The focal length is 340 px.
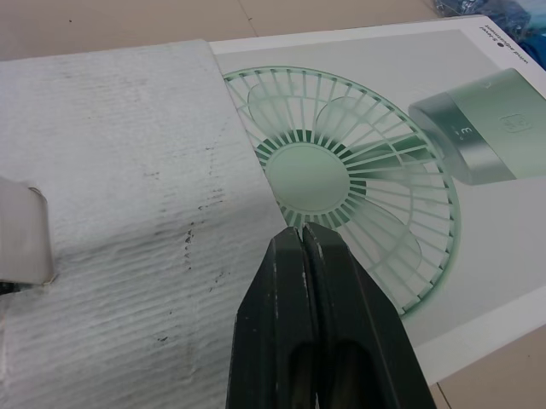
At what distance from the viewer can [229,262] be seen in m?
0.098

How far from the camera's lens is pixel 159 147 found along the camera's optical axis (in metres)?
0.114

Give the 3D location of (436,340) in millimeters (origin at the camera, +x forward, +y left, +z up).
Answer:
(97, -47, -39)

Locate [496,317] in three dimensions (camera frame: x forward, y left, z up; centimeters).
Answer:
(10.3, -6.9, -3.4)

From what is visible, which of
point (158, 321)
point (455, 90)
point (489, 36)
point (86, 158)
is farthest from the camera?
point (489, 36)

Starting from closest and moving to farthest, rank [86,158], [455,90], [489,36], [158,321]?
[158,321]
[86,158]
[455,90]
[489,36]

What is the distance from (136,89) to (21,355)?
9.1 centimetres

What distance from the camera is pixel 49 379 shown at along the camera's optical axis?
0.078 m

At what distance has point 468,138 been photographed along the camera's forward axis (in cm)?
14.0

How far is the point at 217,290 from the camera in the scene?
94 mm

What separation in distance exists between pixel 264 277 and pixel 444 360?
60 millimetres

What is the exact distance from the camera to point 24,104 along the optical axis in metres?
0.115

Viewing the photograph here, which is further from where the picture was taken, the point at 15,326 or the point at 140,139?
the point at 140,139

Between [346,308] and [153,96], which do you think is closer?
[346,308]

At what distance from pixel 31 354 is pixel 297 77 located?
0.131 m

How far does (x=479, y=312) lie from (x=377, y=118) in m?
0.081

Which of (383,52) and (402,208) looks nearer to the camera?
(402,208)

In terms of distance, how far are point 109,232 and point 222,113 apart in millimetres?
58

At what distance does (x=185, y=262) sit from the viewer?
0.315ft

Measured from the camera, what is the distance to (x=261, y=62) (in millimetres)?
146

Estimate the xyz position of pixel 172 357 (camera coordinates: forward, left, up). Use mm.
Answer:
(84, 25, -38)

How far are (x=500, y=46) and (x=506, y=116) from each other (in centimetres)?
5.6

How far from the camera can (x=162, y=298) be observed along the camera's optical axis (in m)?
0.090
